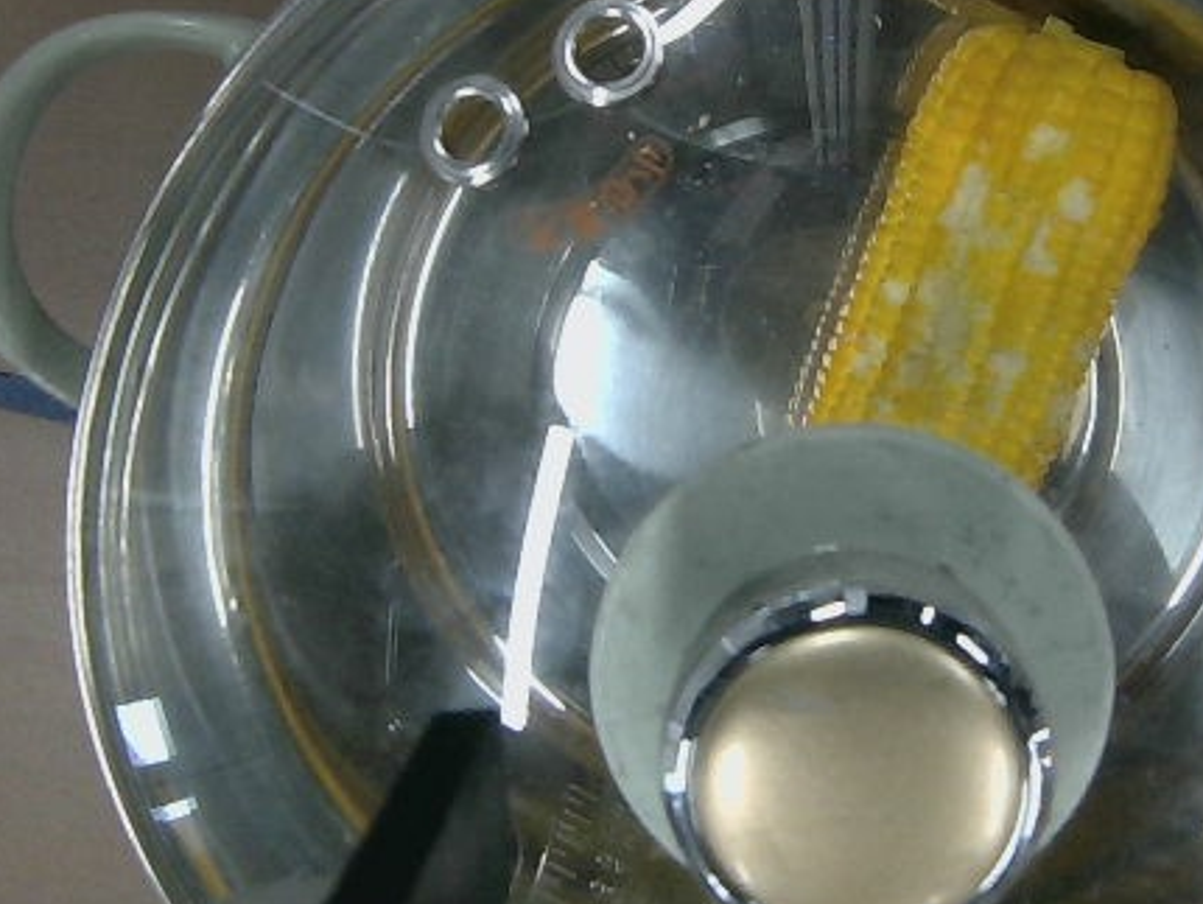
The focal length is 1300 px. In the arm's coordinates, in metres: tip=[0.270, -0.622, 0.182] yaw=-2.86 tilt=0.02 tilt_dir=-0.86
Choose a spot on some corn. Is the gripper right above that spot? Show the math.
Corn: at (1028, 177)
Where the gripper would land: (890, 729)
Gap right in the picture ≈ 0.030 m
Gap up in the picture ≈ 0.064 m
Picture right, in the arm's axes = (cos(yaw), sin(yaw)) = (cos(-2.86), sin(-2.86)) = (-0.961, -0.278)
Picture up, in the arm's axes = (-sin(yaw), cos(yaw)) = (0.278, -0.961)
Move = gap right × picture right + gap up × picture up = 0.030 × (-0.961, -0.278) + 0.064 × (0.278, -0.961) = (-0.011, -0.070) m
Goal = tip + move = (0.270, -0.622) + (-0.011, -0.070) = (0.259, -0.692) m
Distance to move = √((-0.011)² + (-0.070)²) = 0.071 m
Lined up (within 0.02 m)? 0.071 ≥ 0.02, so no
